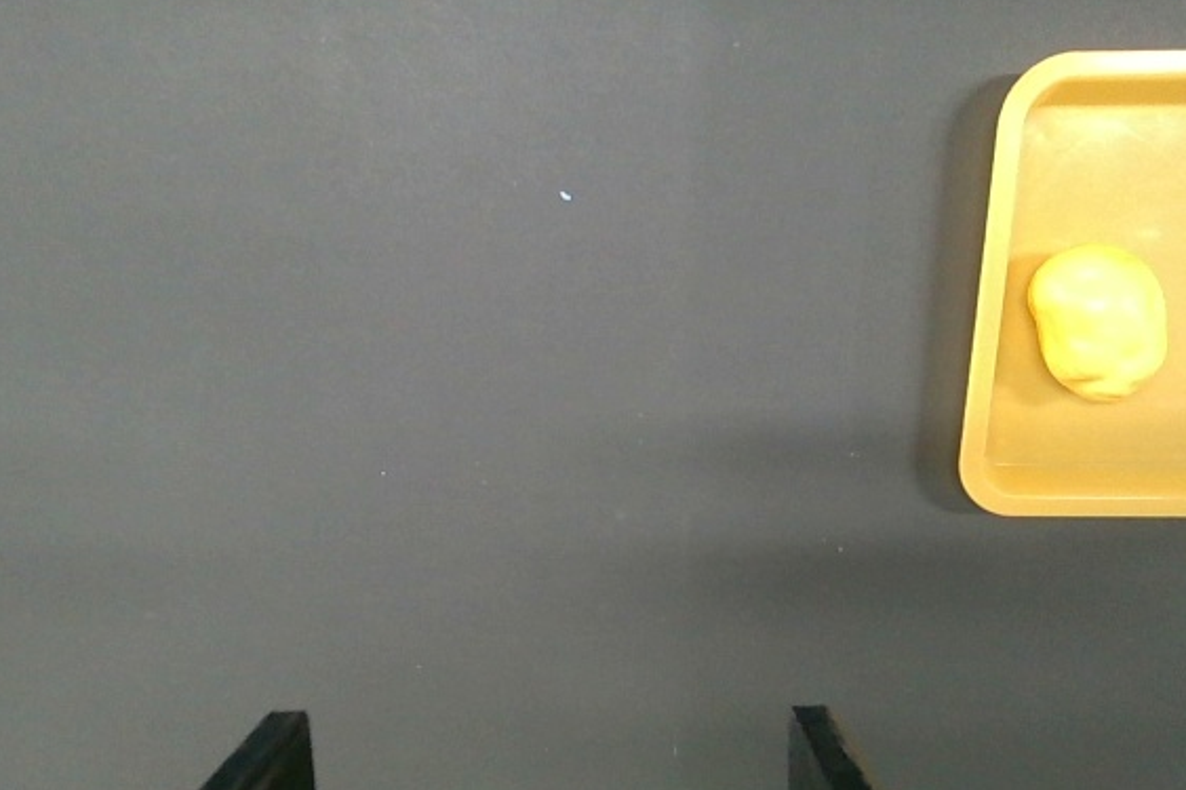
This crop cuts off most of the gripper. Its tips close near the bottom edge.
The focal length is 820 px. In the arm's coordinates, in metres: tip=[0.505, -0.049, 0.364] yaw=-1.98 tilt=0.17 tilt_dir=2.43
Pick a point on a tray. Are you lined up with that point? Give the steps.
Tray: at (1020, 477)
Where the gripper would land: (617, 407)
Gap right in the picture ~ 0.255 m
Gap up in the picture ~ -0.045 m
Picture right, in the arm's axes = (cos(yaw), sin(yaw)) = (cos(-1.98), sin(-1.98)) = (-0.398, -0.917)
Picture up, in the arm's axes = (-sin(yaw), cos(yaw)) = (0.917, -0.398)
Move = gap right * picture right + gap up * picture up = 0.255 * (-0.398, -0.917) + (-0.045) * (0.917, -0.398) = (-0.143, -0.216) m
Goal = tip + move = (0.505, -0.049) + (-0.143, -0.216) = (0.362, -0.265) m
Distance to move = sqrt((-0.143)**2 + (-0.216)**2) = 0.259 m
Lined up (within 0.02 m)? 0.259 >= 0.02, so no
